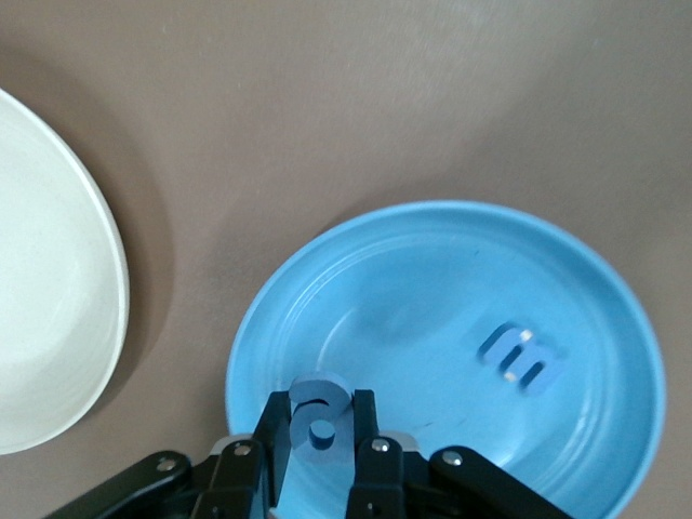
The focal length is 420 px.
- Any blue plate in view? Yes or no?
- yes
- The blue letter located at <319, 417> and the spot at <225, 35>: which of them is farther from the lens?
- the spot at <225, 35>
